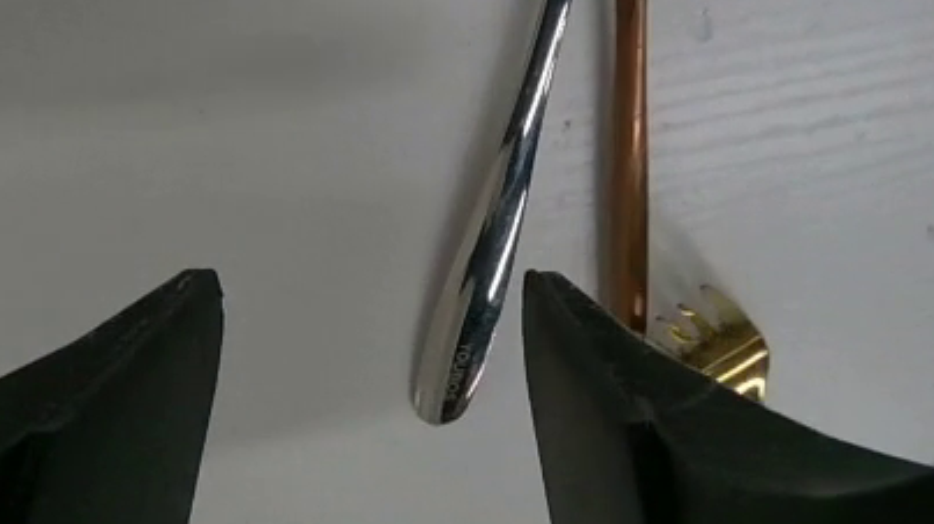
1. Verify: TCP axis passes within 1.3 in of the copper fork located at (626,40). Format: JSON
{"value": false}
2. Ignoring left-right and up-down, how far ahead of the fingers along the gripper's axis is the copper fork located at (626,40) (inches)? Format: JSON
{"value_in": 2.1}
